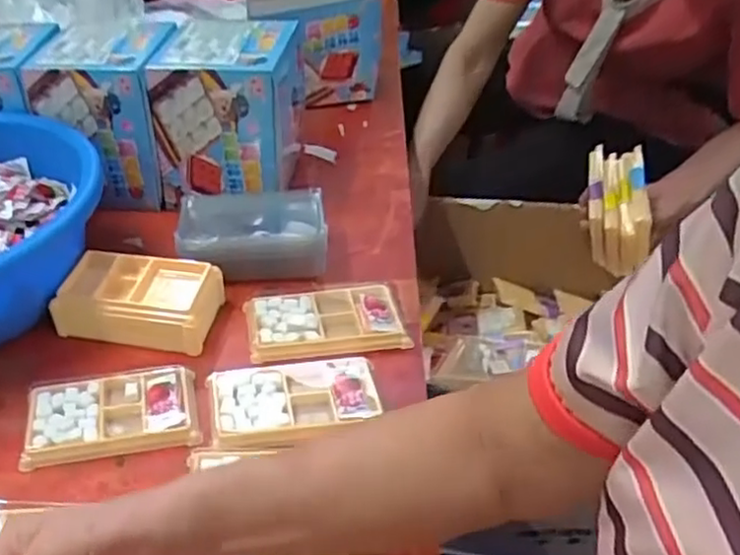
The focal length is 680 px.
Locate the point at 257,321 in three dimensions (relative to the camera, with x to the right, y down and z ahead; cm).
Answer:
(-10.2, 4.0, 59.7)

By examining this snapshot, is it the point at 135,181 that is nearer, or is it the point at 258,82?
the point at 258,82

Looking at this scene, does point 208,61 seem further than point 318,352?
Yes

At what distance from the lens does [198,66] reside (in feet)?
2.140

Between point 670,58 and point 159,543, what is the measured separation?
1.015 metres

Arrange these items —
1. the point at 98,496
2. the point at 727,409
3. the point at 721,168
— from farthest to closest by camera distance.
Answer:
the point at 721,168 > the point at 98,496 > the point at 727,409

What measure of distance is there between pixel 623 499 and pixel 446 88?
0.872 metres

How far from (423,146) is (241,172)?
0.384m

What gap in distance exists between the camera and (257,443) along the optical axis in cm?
49.9

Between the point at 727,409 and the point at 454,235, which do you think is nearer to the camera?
the point at 727,409

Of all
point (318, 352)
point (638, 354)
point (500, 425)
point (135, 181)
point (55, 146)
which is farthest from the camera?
point (135, 181)

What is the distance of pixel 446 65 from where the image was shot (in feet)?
3.493

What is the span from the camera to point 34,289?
0.550 metres

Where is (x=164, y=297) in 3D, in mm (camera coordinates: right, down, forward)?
(-187, 17, 590)

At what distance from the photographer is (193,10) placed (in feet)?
4.162

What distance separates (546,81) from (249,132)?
2.116 feet

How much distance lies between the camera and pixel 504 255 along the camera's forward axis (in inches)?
41.97

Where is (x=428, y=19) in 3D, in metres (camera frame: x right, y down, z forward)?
(0.144, -0.741, 2.090)

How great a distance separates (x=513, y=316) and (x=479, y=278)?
115mm

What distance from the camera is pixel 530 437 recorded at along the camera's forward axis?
0.379m

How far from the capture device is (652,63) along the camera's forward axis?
108.2 cm

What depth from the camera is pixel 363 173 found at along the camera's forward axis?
0.838m

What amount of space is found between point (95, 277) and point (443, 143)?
62.7 cm
